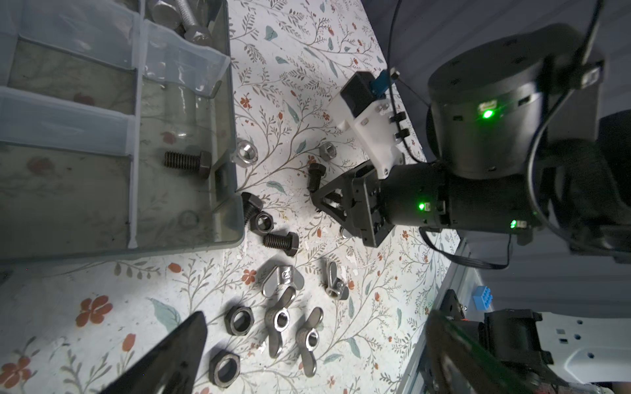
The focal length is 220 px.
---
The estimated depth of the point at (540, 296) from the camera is 21.9 in.
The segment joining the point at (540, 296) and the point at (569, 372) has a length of 14.9 in.
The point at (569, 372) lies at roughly 10.7 in from the camera.
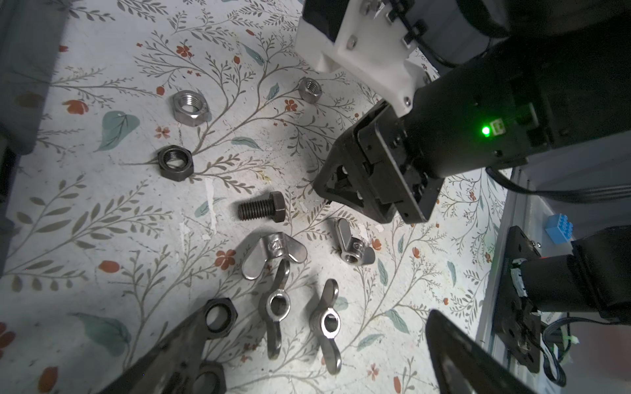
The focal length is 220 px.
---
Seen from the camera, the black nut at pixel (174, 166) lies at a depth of 6.4 in.
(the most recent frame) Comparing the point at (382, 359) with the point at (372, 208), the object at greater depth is the point at (382, 359).
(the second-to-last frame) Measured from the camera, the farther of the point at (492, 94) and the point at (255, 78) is the point at (255, 78).
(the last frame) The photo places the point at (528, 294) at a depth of 11.7 in.
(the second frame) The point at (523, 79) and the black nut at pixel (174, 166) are 8.2 in apart.
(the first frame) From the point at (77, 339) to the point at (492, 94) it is 10.8 in.
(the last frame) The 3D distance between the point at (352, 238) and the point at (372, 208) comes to 1.9 in.
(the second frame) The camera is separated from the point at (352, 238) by 7.7 in.
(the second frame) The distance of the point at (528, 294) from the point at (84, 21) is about 21.4 in.
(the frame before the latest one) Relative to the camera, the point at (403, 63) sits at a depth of 23.8 in.
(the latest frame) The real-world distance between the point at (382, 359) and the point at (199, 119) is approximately 9.3 in.
